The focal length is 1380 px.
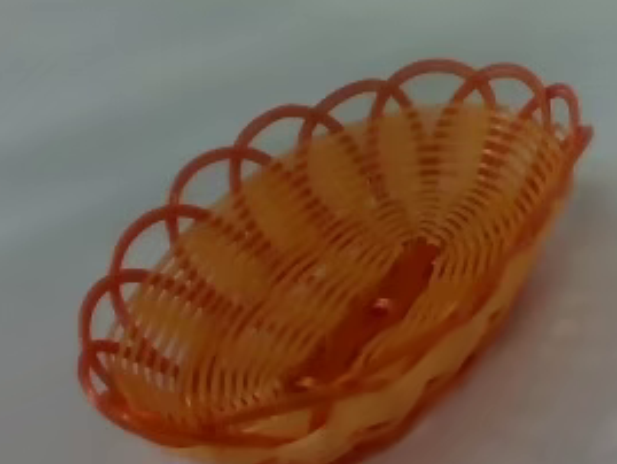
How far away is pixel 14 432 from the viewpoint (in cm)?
41.3

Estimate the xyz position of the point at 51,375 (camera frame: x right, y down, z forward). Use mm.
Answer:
(-78, 43, 433)

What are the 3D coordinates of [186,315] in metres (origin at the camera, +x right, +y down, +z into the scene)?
(-0.034, 0.024, 0.399)

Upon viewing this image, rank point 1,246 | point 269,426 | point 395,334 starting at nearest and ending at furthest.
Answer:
point 269,426
point 395,334
point 1,246

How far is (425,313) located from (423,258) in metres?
0.026

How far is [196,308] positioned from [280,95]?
0.184 m

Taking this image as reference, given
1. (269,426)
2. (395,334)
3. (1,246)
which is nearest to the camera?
(269,426)

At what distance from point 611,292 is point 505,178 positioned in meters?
0.048

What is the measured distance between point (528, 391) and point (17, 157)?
28.7 centimetres

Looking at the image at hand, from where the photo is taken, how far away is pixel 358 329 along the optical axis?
15.52 inches

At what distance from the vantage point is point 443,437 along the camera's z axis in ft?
1.184

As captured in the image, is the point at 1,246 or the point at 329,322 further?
the point at 1,246

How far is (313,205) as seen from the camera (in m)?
0.420

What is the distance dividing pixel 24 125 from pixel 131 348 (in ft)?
0.814

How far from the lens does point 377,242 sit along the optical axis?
1.369 ft

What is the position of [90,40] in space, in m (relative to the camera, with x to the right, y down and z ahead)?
(-0.106, -0.093, 0.678)

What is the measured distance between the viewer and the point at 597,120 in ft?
1.577

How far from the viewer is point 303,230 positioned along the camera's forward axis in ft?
1.367

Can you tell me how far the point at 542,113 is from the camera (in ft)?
1.367

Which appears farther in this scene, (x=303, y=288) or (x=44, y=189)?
(x=44, y=189)

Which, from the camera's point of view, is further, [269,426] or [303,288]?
[303,288]

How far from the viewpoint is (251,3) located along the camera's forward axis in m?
0.667

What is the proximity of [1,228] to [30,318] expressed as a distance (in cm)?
7.2
